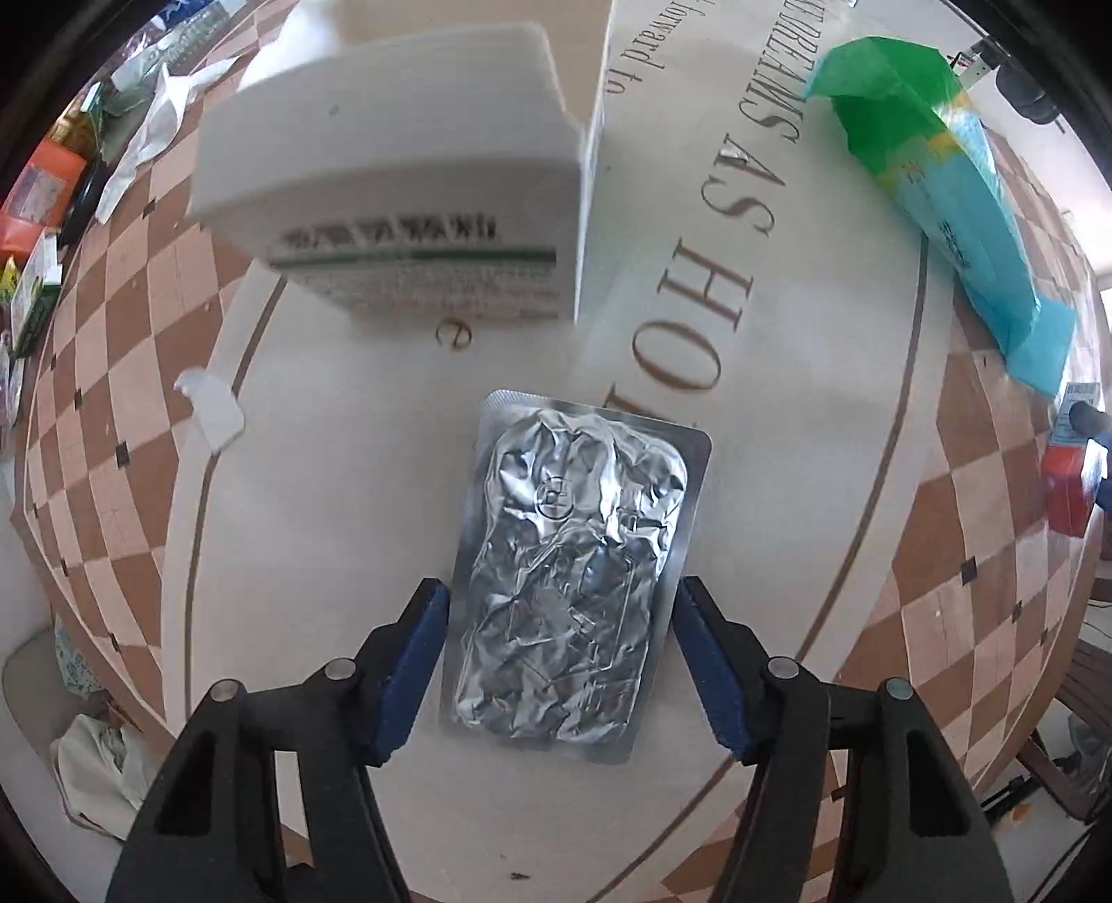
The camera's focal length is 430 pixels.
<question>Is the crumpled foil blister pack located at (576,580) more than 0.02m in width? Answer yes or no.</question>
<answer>yes</answer>
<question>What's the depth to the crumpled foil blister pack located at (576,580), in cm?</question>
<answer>10cm</answer>
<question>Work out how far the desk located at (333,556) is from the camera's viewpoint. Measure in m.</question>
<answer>0.11m</answer>
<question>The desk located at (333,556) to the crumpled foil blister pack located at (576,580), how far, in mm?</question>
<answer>68mm</answer>
